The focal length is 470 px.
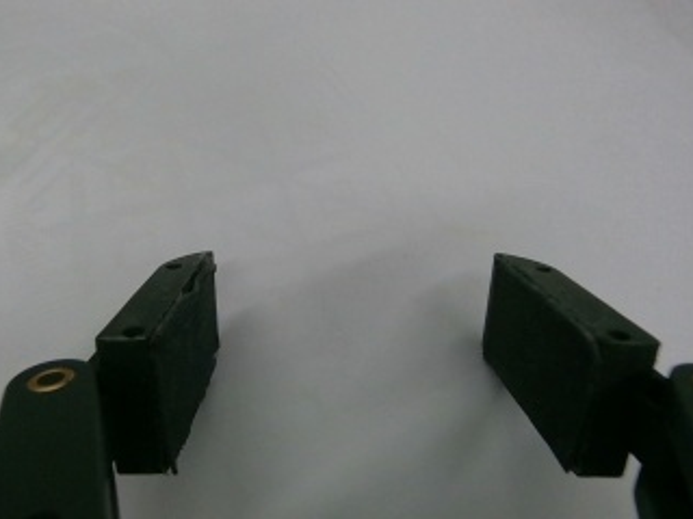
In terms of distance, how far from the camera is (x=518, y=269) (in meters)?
0.09

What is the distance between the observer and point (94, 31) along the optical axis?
0.17 metres

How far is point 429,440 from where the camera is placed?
111 mm

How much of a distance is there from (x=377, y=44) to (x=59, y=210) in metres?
0.12

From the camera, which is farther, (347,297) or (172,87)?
(172,87)

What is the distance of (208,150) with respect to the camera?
0.485 feet

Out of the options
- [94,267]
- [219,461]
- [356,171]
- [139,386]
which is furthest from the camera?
[356,171]

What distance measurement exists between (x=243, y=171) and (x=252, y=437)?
0.259ft

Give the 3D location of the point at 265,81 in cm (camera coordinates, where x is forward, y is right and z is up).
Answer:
(16.3, -2.9, 6.3)

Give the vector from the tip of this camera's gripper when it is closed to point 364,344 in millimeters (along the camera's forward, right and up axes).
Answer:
(7, 4, -14)

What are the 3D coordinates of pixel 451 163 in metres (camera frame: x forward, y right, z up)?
(0.150, 0.032, 0.030)

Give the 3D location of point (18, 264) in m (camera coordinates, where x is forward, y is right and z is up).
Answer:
(0.125, -0.093, -0.002)

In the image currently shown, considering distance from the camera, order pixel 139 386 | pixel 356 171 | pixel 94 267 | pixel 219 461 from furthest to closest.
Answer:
1. pixel 356 171
2. pixel 94 267
3. pixel 219 461
4. pixel 139 386

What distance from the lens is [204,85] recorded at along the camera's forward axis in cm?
16.1

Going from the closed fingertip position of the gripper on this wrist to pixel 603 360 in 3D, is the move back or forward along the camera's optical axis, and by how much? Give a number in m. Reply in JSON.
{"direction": "back", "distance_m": 0.047}

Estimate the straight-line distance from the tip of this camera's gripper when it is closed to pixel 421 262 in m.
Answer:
0.03

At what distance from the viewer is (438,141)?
154mm

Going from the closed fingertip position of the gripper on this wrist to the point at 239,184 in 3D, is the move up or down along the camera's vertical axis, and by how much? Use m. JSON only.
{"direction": "up", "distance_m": 0.031}

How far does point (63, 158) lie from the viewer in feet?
0.47

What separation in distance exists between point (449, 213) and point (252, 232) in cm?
5.8

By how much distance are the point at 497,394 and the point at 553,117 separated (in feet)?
0.31

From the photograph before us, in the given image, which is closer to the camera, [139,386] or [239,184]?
[139,386]

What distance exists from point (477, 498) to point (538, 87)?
0.13 meters

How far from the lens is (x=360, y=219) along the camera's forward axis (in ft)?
0.46

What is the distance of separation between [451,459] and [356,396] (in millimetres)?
26

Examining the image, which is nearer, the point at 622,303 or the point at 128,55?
the point at 622,303

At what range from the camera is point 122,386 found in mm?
65
